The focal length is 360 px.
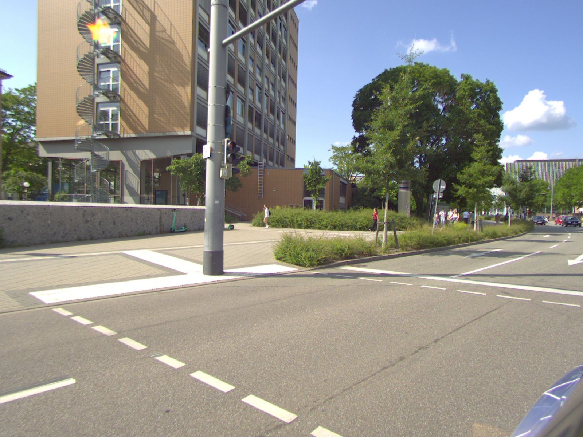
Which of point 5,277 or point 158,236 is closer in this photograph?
point 5,277

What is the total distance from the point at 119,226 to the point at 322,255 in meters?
9.23

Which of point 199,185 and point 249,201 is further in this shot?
point 249,201

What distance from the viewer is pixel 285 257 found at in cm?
1077

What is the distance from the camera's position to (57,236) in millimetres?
12206

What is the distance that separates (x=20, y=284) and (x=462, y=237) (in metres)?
18.8

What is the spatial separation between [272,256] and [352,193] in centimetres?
4008

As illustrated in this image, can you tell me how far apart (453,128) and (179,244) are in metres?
45.1

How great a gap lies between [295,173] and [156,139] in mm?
13250

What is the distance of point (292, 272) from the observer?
9.26 m

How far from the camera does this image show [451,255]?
1386 centimetres

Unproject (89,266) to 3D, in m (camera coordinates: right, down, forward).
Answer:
(-4.98, 1.13, 8.59)

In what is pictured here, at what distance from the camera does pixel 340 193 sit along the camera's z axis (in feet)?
136

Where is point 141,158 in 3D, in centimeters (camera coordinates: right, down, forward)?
(-1414, -542, 3304)

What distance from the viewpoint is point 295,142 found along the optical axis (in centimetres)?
7278

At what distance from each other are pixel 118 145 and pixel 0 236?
25631 millimetres

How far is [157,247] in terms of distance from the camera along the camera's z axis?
12.3 metres

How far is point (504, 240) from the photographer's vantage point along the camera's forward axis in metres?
22.1

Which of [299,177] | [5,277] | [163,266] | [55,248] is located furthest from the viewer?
[299,177]

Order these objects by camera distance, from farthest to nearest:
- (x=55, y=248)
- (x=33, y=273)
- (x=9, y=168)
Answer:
(x=9, y=168) → (x=55, y=248) → (x=33, y=273)

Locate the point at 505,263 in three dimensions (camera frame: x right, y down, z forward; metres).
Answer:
(6.52, 1.33, 11.57)

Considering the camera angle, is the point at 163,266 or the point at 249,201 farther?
the point at 249,201

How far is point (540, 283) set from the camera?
8275mm
